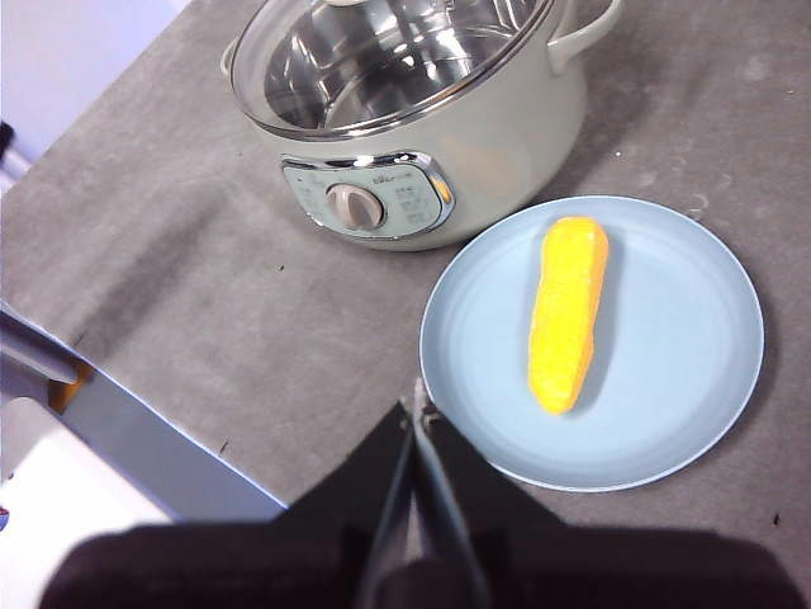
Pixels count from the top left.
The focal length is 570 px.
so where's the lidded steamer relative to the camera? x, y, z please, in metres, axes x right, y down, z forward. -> 0.058, -0.103, 0.364
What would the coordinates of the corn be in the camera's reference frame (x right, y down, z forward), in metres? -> 0.089, 0.006, 0.340
